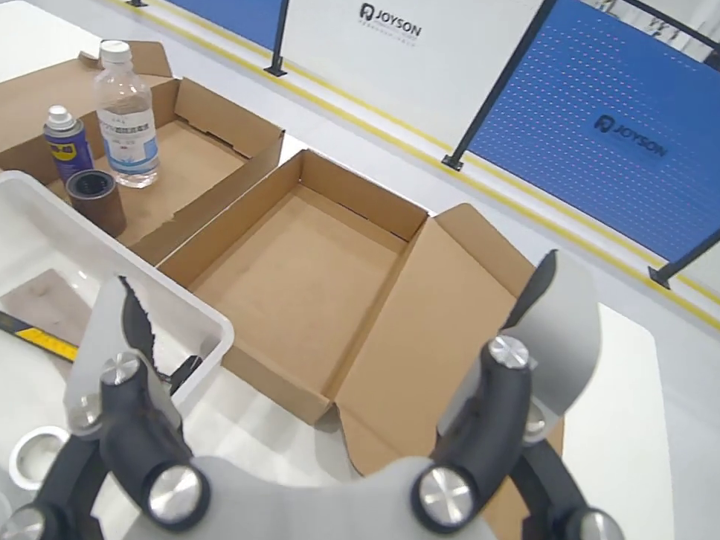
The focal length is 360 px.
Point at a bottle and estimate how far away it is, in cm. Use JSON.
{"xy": [125, 103], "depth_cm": 40.6}
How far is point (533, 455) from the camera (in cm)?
7.7
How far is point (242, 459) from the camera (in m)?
0.32
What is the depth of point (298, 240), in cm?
50.7
